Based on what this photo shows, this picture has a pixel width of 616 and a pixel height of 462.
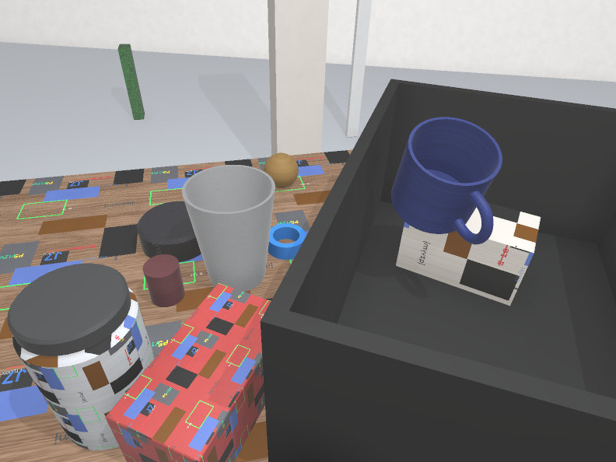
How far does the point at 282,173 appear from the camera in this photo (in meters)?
0.609

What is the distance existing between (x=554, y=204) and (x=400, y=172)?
244 mm

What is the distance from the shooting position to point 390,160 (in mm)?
577

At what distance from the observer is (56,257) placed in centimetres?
50.9

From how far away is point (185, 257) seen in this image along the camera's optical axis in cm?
50.3

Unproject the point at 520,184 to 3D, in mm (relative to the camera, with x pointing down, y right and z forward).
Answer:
(-57, 263, 541)

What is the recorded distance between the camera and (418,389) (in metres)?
0.216

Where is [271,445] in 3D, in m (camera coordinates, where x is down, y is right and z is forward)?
(0.148, -0.025, 0.302)

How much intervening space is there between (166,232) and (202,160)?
188.6 cm

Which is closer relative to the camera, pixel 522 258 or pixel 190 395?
pixel 190 395

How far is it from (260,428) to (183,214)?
0.893ft

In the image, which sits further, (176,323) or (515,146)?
(515,146)

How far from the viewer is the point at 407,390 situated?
21.9cm

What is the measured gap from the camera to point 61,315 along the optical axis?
0.274 meters

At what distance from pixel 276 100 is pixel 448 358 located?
171.8 cm

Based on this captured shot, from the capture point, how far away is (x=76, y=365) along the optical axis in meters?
0.270

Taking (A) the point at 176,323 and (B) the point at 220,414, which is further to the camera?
(A) the point at 176,323
